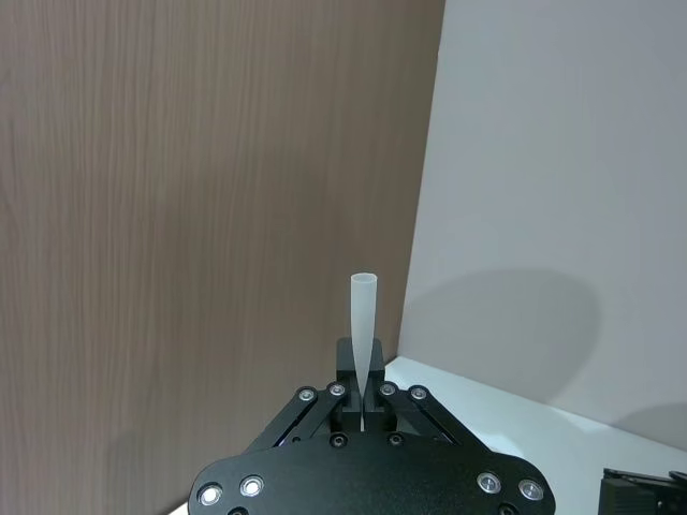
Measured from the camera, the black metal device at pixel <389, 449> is 11.6 centimetres away.
